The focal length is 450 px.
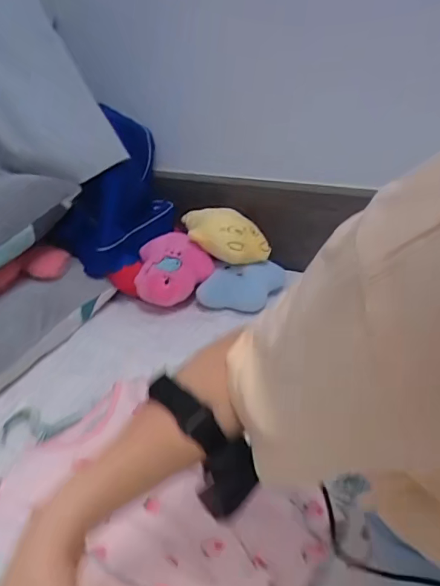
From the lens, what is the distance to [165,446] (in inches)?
13.59

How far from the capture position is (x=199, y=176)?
118.7 cm

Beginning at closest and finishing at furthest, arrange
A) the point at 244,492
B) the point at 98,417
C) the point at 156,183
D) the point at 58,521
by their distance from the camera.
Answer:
1. the point at 58,521
2. the point at 244,492
3. the point at 98,417
4. the point at 156,183

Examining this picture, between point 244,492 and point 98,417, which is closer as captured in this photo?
point 244,492

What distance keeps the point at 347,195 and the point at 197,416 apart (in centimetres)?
81.9

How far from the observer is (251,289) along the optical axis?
107.6 centimetres

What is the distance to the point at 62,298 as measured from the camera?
1.003 m

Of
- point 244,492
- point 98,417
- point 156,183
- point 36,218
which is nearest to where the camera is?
point 244,492

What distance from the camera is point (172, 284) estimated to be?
3.453 feet

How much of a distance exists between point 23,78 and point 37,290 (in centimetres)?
42.1

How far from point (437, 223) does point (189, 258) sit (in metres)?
0.914

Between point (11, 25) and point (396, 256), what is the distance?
89.7 centimetres

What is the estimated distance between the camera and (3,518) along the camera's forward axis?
0.564m

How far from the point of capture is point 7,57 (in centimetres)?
85.4

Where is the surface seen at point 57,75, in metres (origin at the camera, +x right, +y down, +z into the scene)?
(-0.316, -0.423, 0.883)

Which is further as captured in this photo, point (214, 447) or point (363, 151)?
point (363, 151)

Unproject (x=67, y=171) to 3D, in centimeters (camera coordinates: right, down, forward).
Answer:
(-34.5, -27.6, 102.9)

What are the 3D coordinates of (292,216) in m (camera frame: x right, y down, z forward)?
(0.164, -0.174, 1.031)

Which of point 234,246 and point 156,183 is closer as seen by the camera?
point 234,246

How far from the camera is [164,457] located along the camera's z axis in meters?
0.344

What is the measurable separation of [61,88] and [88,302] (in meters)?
0.453

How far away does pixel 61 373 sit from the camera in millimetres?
913

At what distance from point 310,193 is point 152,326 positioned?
1.584 feet
